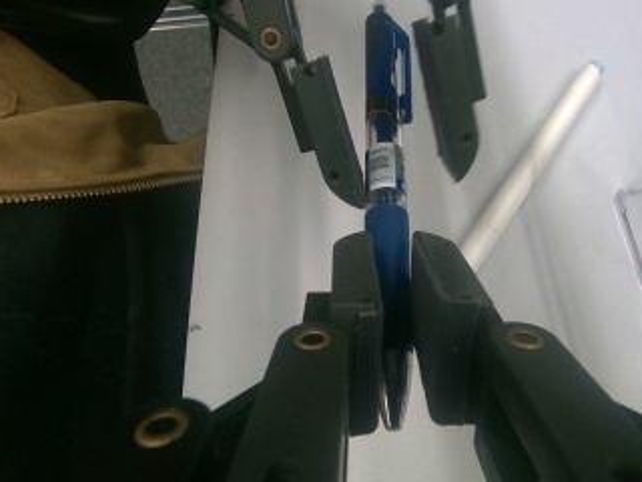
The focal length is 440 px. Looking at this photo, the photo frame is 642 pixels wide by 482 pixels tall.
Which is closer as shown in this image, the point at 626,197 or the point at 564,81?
the point at 626,197

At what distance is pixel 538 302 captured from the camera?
0.637 ft

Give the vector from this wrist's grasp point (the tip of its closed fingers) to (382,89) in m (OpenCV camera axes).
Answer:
(0.003, -0.050, 0.012)

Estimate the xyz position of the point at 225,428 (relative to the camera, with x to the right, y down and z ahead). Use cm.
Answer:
(-1.3, 2.6, 6.0)

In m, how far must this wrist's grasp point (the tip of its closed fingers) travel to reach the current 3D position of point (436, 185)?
0.12

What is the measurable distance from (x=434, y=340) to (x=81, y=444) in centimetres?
18.9

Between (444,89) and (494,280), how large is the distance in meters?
0.12

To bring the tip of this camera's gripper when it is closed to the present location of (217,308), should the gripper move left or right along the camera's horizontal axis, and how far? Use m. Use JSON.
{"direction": "left", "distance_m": 0.064}

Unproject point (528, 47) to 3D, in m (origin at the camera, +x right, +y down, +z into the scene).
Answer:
(0.122, -0.114, 0.249)

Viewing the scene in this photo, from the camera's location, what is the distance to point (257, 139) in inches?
9.64

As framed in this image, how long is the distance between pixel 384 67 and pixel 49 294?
0.593 feet

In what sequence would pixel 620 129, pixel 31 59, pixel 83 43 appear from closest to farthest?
1. pixel 620 129
2. pixel 31 59
3. pixel 83 43

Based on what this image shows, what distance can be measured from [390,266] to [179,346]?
15.8cm

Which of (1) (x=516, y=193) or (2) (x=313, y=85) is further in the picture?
(1) (x=516, y=193)

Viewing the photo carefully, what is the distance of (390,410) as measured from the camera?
0.273ft

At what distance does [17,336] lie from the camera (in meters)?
0.19

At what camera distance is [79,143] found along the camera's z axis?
0.797 feet

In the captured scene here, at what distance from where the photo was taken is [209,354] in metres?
0.20

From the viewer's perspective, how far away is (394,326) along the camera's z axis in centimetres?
8.8

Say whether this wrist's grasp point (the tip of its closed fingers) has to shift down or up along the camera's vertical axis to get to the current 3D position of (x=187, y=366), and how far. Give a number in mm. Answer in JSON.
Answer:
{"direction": "down", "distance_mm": 51}

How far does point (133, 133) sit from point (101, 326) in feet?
0.41

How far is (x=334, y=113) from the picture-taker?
0.11 m

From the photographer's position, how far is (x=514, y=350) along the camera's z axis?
6.3 cm

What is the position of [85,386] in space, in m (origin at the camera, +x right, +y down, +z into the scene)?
(-0.106, 0.066, 0.201)

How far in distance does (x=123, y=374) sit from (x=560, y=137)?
244 mm

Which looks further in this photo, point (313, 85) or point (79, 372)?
point (79, 372)

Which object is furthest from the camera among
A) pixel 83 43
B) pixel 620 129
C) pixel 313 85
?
pixel 83 43
